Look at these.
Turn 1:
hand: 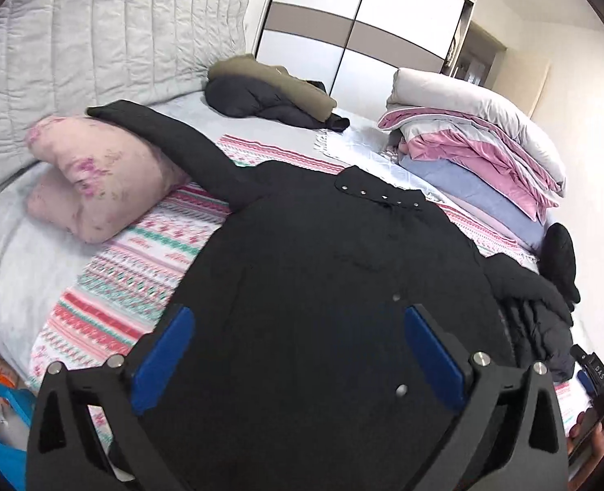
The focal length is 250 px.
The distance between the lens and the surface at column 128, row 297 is 26 cm.
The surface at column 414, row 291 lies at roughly 39 cm from the camera.
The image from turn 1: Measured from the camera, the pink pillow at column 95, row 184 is 22 cm away.
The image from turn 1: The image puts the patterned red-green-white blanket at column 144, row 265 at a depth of 30 cm.
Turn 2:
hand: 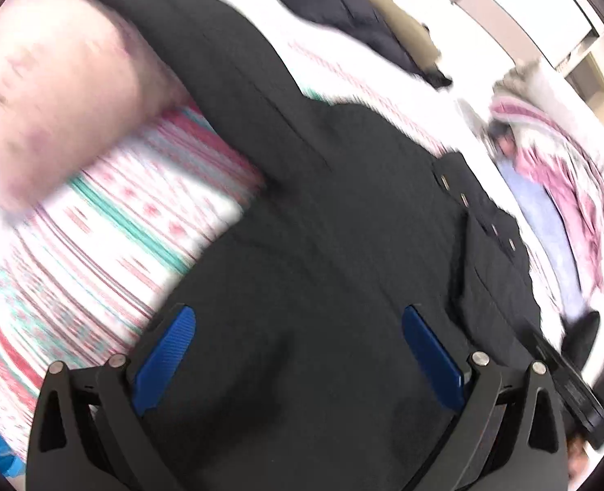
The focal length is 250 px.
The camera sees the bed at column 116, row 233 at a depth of 16 cm.
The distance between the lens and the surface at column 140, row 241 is 17 cm.
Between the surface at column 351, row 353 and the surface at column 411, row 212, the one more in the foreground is the surface at column 351, row 353.
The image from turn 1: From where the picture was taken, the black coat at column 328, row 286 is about 35 cm away.
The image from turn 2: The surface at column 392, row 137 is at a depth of 29 cm.
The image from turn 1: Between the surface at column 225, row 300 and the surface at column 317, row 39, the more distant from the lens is the surface at column 317, row 39.
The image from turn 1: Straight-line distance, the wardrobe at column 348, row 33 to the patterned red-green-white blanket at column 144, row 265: 226 cm.
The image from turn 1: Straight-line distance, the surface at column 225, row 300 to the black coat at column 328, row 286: 15 cm.
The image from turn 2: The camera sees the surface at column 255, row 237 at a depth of 18 cm.
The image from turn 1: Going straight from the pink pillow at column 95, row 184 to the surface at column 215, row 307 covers 22 cm.
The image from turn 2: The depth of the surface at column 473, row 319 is 25 cm.
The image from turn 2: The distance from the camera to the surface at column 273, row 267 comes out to 17 cm.
